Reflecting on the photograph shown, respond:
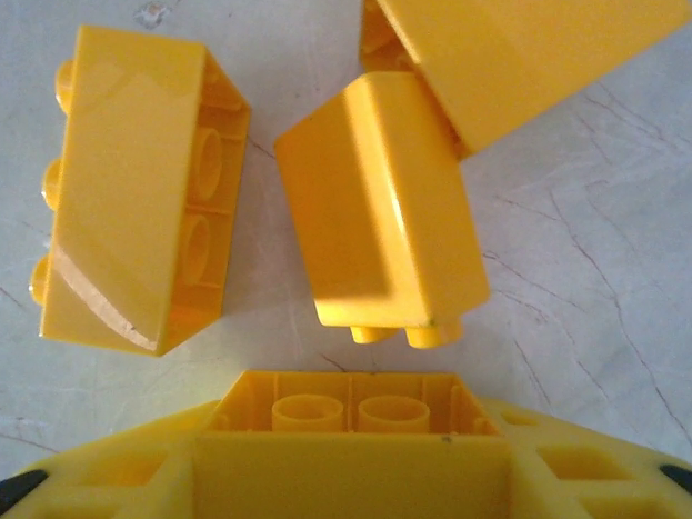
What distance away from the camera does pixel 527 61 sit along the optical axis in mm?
63

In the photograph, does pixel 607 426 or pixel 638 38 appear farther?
pixel 607 426

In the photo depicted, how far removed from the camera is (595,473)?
0.226 ft

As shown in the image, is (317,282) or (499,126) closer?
(499,126)

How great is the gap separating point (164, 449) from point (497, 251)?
0.247 ft

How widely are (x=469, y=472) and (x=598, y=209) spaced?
6.5 cm

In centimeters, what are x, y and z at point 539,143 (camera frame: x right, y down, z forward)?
(4.2, -2.5, 9.5)

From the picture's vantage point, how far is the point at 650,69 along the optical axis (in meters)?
0.094

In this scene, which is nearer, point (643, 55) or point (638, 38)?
point (638, 38)

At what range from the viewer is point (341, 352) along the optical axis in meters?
0.097

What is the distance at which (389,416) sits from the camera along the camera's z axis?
0.085 meters

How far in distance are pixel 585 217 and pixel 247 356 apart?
0.266ft

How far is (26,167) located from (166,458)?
73mm

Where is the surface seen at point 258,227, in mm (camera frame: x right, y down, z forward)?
(-19, -7, 96)

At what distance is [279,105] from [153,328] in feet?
0.180

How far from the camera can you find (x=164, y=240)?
0.065m

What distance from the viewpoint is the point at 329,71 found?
94mm

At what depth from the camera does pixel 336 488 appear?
6.2 centimetres

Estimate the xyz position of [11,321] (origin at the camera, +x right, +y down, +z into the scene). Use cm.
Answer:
(-7.6, 1.4, 9.7)

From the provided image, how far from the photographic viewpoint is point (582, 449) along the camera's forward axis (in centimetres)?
7.0

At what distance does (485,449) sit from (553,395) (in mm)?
42
